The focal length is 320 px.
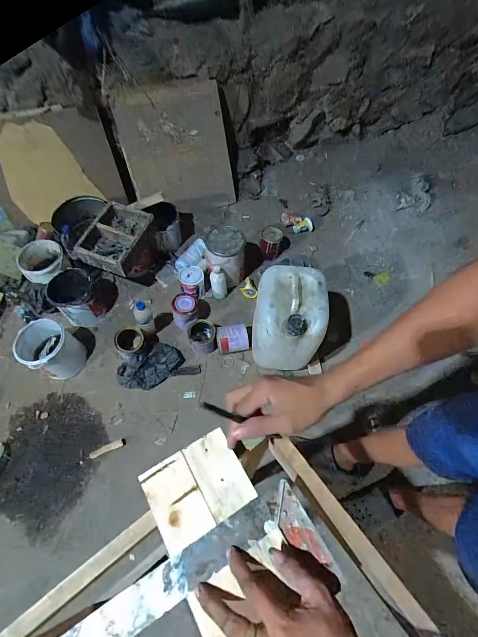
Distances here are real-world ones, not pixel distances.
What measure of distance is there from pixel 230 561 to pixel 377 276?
1.54 metres

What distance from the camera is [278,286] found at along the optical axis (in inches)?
43.00

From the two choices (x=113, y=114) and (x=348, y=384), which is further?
(x=113, y=114)

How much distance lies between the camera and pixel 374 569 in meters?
0.40

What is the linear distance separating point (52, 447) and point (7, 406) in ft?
0.95

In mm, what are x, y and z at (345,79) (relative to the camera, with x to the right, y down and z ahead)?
(550, -1233, 1630)

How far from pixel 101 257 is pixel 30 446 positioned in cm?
77.2

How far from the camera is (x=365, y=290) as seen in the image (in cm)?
157.3

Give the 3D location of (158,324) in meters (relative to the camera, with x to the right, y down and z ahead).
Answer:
(-0.353, 0.027, 1.386)

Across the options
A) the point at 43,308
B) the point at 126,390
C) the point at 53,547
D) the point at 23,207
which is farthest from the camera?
the point at 23,207

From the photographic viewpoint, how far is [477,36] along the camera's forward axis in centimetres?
190.9

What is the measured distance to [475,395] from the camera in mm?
586

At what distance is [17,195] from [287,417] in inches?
74.94

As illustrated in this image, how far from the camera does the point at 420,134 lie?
2.14 metres

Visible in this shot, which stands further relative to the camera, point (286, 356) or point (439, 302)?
point (286, 356)

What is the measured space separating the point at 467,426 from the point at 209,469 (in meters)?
0.49

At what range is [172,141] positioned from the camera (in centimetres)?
169.3

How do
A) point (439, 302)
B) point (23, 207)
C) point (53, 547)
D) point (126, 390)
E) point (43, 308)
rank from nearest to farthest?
1. point (439, 302)
2. point (53, 547)
3. point (126, 390)
4. point (43, 308)
5. point (23, 207)

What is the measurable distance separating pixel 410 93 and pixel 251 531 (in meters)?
2.57

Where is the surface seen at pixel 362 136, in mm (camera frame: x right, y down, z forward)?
(803, -1183, 2051)

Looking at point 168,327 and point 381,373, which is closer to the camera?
point 381,373

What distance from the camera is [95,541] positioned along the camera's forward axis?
3.355 feet

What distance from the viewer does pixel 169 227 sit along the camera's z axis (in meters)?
1.61
